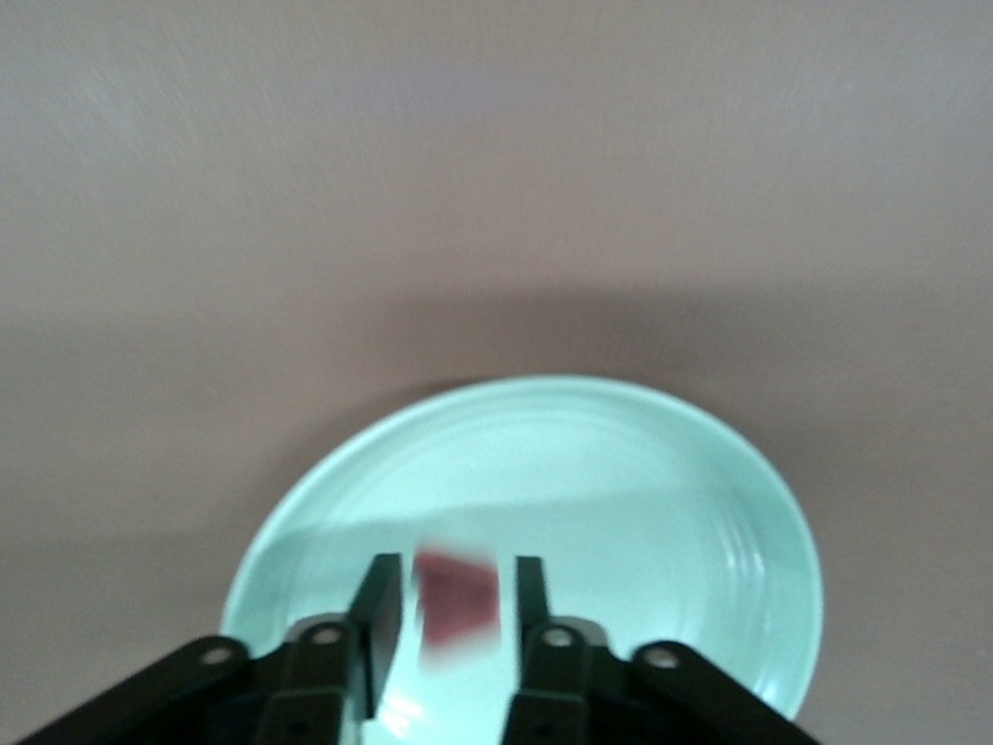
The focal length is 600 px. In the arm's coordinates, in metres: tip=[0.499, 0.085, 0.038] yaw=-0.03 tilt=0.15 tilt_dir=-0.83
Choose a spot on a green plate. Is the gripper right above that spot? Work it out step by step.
Green plate: at (619, 466)
Where the gripper would land: (460, 593)
Error right in the image ~ 0.055 m
Error up in the image ~ 0.020 m
Image right, in the arm's axes = (cos(yaw), sin(yaw)) = (cos(-0.03), sin(-0.03)) = (1.000, -0.030)
Image up, in the arm's axes = (-sin(yaw), cos(yaw)) = (0.030, 1.000)
Move = error right * image right + error up * image up = 0.055 * (1.000, -0.030) + 0.020 * (0.030, 1.000) = (0.056, 0.018) m
Target = tip + move = (0.499, 0.085) + (0.056, 0.018) = (0.555, 0.103) m
Distance to move = sqrt(0.056**2 + 0.018**2) = 0.059 m
Lined up (within 0.02 m)? 0.059 >= 0.02, so no
